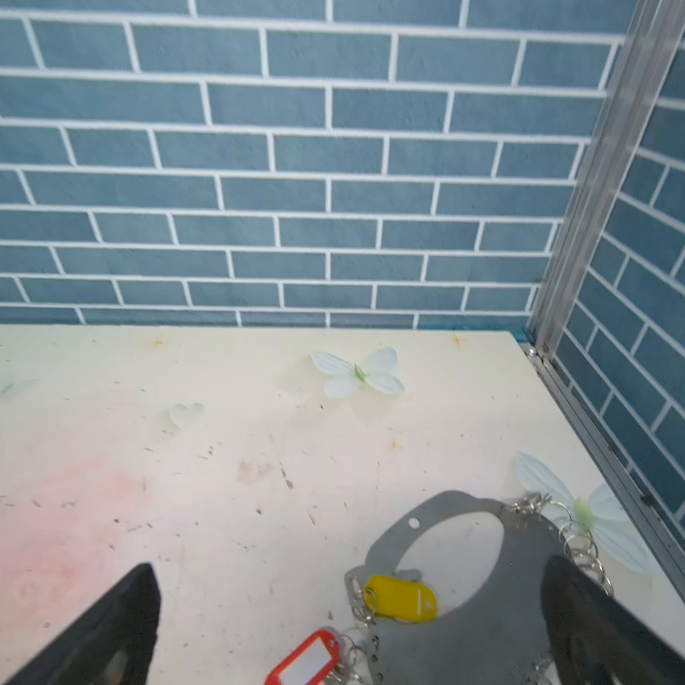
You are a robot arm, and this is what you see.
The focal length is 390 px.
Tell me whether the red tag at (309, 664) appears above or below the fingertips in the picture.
below

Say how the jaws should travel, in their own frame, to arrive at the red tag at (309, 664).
0.019 metres to the left, then 0.169 metres down, then 0.067 metres forward

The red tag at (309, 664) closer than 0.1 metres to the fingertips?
no

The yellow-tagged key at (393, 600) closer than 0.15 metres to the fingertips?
no

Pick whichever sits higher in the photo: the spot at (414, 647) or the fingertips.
the fingertips

